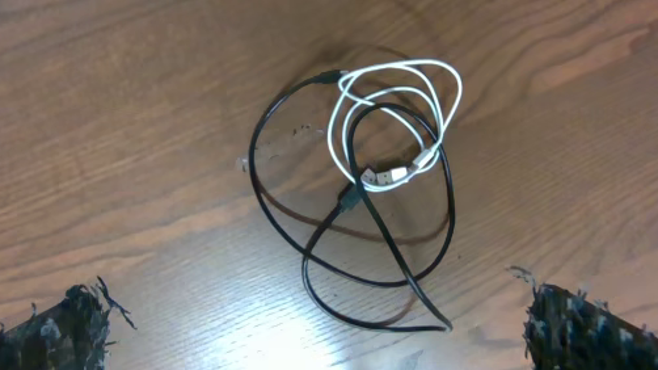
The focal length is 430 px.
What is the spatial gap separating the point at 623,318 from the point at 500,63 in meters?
0.270

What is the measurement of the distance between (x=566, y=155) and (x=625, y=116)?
0.214ft

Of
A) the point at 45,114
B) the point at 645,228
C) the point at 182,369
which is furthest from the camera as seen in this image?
the point at 645,228

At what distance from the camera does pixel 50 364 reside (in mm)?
75

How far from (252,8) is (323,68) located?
0.080 m

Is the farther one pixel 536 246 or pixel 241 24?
pixel 536 246

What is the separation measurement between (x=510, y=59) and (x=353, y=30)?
14.3 centimetres

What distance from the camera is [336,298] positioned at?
0.393 metres

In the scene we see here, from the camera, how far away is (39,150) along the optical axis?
1.163 feet

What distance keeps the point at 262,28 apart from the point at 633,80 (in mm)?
339

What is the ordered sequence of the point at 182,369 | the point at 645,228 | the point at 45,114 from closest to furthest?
the point at 45,114
the point at 182,369
the point at 645,228

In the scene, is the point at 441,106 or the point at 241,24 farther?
the point at 441,106

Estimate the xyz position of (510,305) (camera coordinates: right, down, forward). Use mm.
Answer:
(169, 112, 409)

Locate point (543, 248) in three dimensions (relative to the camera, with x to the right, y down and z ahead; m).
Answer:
(0.199, 0.059, 0.406)

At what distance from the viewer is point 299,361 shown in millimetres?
396

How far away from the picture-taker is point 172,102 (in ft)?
1.184

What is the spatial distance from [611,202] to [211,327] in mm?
387

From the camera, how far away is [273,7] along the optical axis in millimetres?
360

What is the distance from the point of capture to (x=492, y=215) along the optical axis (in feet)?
1.305

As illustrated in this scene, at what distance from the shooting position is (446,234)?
1.299 feet

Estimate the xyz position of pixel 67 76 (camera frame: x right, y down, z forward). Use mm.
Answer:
(-225, -93, 350)

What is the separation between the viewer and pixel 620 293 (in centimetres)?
41.8

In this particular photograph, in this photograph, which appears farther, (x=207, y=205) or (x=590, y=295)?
(x=590, y=295)
